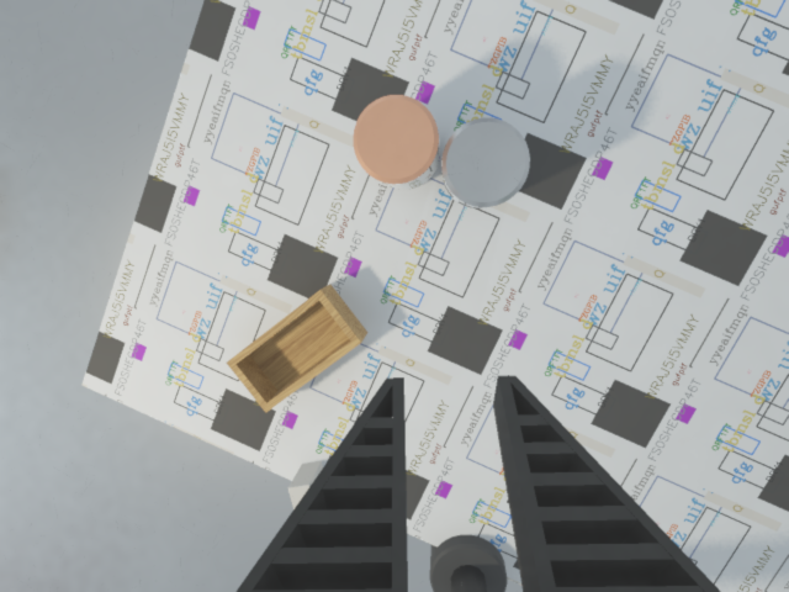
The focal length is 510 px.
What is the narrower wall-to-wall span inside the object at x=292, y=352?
5.4 centimetres
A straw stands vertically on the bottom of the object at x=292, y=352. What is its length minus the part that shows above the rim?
3.9 centimetres
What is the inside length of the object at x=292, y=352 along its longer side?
11.8 centimetres
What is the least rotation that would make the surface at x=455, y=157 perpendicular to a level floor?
90 deg
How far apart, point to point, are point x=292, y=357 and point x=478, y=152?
30.8 centimetres
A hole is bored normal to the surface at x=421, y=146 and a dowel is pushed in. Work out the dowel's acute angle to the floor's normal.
0 deg
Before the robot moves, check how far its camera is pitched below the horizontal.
79 deg
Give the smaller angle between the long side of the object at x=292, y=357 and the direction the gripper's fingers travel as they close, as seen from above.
36 deg
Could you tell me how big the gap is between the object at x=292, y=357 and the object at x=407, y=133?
12.6 centimetres
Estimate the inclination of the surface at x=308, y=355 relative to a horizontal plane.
0 deg
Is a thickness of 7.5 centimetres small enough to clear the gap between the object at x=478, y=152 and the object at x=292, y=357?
yes
